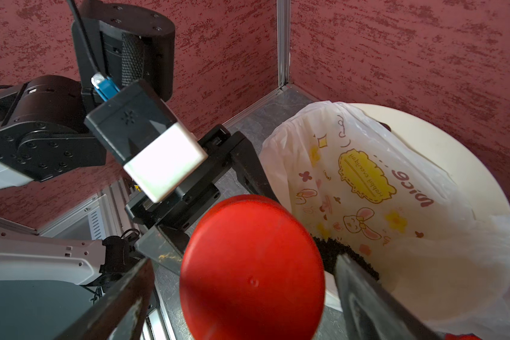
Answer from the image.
The red lid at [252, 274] is the destination. Which way should the bag at [369, 195] be pushed: left or right? Left.
Seen from the camera, does the bag at [369, 195] appear farther or closer than the red lid? Farther.
